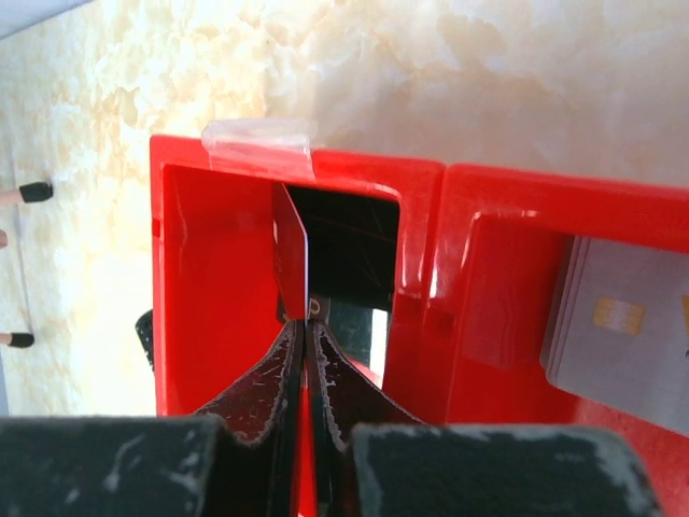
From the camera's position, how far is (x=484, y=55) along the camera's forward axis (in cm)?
16.9

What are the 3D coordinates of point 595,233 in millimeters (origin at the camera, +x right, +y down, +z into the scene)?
(43, -4, 83)

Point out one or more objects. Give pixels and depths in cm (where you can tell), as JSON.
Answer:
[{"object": "thin card", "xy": [291, 250]}, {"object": "red twin bin", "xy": [196, 269], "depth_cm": 18.9}]

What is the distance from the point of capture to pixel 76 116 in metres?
0.388

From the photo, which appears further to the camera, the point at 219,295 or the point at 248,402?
the point at 219,295

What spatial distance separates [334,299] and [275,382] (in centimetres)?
10.4

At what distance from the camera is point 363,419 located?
0.076m

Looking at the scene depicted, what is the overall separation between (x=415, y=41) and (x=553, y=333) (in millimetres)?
121

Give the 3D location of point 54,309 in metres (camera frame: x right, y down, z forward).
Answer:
(-0.324, 0.057, 0.499)

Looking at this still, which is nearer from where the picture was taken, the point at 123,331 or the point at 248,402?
the point at 248,402

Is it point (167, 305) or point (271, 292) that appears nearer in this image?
point (167, 305)

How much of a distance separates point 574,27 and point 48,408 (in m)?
0.670

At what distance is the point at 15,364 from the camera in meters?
0.640

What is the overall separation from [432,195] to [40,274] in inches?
21.77

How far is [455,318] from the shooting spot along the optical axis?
0.338ft

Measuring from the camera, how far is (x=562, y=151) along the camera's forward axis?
15.8 cm

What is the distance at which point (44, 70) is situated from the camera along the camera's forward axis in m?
0.421

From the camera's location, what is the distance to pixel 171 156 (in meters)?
0.163
